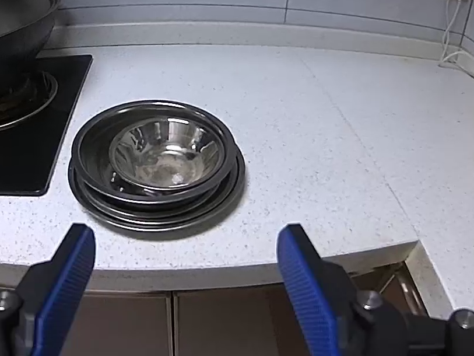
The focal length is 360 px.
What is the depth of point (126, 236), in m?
0.367
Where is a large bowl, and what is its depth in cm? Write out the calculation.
Pixel: (93, 166)
Edge pixels: (72, 155), (235, 155)
Apparent size = 235 - 72 = 163 px
Physical size: about 18.6 cm
Distance = focal length * physical size / apparent size = 360 * 18.6 / 163 = 41.1 cm
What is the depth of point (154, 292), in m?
0.387
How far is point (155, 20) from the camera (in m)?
0.780
